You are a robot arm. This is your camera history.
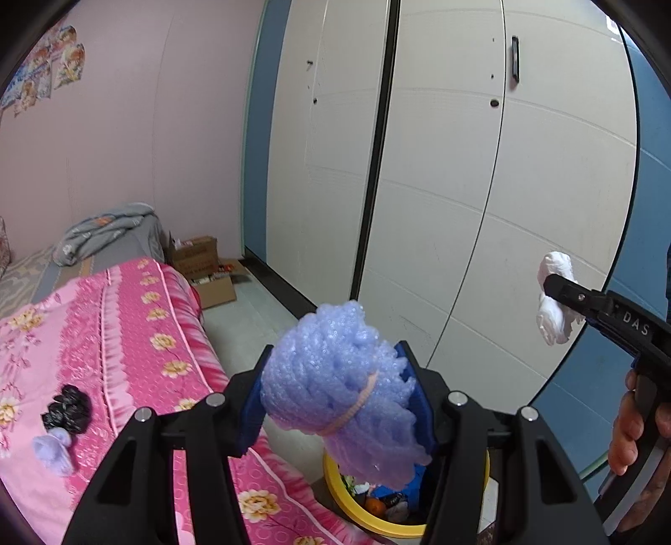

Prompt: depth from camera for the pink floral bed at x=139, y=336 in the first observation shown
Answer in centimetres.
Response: 39.5

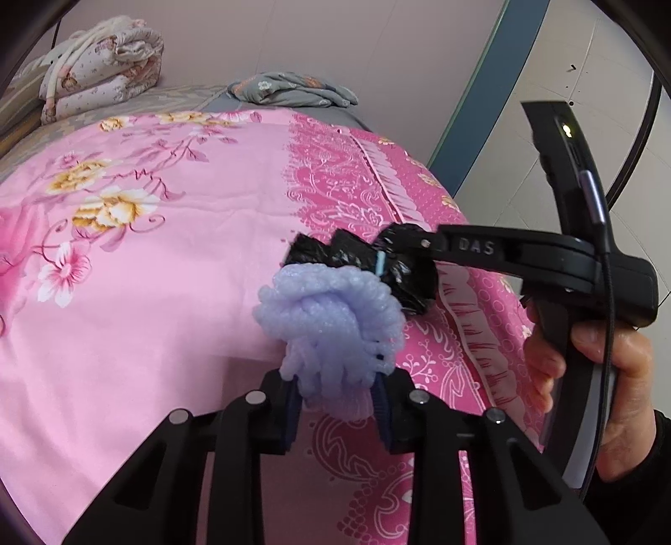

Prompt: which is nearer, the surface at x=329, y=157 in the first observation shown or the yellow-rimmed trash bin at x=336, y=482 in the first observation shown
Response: yellow-rimmed trash bin at x=336, y=482 in the first observation shown

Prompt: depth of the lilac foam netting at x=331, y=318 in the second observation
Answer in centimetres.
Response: 8.9

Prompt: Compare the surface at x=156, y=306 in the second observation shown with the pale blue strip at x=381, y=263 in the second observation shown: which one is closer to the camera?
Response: surface at x=156, y=306 in the second observation shown

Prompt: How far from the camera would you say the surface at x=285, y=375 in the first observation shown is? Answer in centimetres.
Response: 8.3

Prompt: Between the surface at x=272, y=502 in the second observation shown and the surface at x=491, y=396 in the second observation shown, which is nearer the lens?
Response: surface at x=272, y=502 in the second observation shown

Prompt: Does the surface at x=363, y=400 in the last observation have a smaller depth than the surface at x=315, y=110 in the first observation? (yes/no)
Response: Yes

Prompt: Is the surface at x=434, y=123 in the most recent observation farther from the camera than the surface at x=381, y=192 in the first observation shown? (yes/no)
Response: Yes

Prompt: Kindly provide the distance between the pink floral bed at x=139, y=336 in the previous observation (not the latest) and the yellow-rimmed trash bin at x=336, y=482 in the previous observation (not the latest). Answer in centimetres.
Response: 44.1

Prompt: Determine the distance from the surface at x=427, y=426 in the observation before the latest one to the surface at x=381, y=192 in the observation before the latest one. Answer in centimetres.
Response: 80.6

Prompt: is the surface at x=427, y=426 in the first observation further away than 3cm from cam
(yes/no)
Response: Yes

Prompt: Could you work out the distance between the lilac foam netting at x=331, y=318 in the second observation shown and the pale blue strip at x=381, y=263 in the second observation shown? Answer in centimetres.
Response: 9.2

